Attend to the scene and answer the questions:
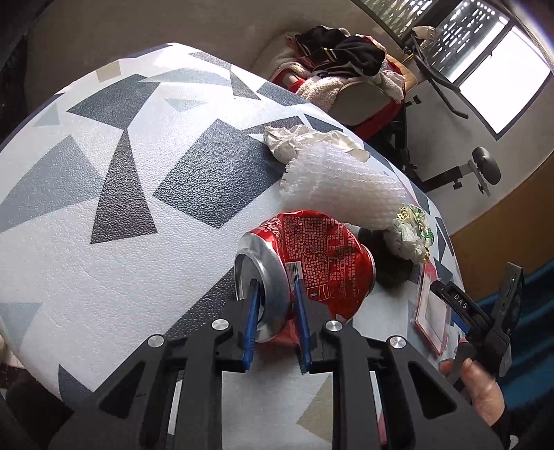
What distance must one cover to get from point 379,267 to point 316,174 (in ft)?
0.424

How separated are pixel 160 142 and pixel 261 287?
17.5 centimetres

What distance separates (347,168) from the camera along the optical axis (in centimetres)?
16.7

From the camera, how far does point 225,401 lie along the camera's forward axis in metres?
0.103

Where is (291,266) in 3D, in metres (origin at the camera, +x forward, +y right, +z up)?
(0.122, 0.009, -0.021)

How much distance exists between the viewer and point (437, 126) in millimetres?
930

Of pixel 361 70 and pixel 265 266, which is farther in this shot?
pixel 361 70

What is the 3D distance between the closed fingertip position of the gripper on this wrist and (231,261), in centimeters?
4.4

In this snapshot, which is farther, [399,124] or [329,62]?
[399,124]

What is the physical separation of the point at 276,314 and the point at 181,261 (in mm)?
78

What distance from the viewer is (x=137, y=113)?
0.600 feet

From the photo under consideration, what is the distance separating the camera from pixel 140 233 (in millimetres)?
133

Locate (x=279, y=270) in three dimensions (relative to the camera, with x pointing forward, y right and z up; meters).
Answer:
(0.107, 0.002, -0.021)

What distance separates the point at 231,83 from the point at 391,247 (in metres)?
0.372

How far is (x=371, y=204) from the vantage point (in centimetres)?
18.6

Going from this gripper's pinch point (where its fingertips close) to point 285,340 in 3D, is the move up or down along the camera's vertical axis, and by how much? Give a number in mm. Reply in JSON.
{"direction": "down", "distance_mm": 34}

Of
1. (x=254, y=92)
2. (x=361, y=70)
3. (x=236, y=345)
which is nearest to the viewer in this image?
(x=236, y=345)

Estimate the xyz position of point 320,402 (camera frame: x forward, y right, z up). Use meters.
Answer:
(0.127, 0.036, -0.138)

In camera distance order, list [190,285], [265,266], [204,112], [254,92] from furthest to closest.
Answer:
[254,92] > [204,112] > [190,285] > [265,266]

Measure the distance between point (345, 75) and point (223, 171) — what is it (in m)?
0.754

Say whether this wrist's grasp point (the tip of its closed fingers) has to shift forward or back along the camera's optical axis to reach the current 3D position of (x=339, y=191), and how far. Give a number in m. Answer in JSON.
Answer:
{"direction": "forward", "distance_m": 0.038}

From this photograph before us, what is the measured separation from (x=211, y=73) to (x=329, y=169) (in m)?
0.325

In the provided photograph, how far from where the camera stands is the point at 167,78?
9.49 inches

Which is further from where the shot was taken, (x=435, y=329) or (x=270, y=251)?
(x=435, y=329)

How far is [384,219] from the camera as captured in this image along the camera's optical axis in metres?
0.201

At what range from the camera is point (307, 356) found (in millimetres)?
66

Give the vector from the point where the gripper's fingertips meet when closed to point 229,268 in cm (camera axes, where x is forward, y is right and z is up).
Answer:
(2.4, -3.4, 0.6)
